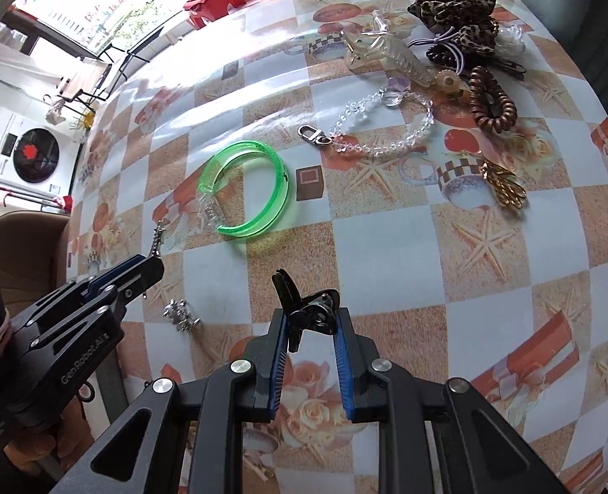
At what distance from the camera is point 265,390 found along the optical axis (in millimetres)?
66

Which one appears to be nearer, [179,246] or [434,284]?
[434,284]

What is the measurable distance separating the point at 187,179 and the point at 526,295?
291 millimetres

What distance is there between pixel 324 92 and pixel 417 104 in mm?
77

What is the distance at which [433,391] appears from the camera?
0.06 m

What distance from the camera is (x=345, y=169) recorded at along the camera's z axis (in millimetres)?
174

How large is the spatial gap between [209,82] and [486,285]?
0.32 metres

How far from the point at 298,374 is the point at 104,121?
0.51 meters

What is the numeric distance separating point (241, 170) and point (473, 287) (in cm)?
19.2

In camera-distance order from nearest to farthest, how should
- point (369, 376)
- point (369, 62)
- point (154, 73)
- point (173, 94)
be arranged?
point (369, 376) → point (369, 62) → point (173, 94) → point (154, 73)

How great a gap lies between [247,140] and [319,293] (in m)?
0.15

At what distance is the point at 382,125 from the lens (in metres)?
0.17

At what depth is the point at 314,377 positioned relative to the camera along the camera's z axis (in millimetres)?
159

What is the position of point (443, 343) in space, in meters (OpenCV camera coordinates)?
(0.087, 0.059, 0.136)

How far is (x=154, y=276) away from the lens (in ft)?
0.52

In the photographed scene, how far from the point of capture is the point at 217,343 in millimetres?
187

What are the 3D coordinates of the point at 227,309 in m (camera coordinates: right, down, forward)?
(-0.058, 0.047, 0.188)

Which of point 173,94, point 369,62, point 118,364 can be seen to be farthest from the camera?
point 173,94

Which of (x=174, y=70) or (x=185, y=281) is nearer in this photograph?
(x=185, y=281)

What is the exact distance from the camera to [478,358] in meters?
0.13

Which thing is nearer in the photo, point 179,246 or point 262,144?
point 262,144

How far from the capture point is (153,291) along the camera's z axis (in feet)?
0.71

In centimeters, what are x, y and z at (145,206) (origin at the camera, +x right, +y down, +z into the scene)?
(-17.2, -4.4, 24.0)
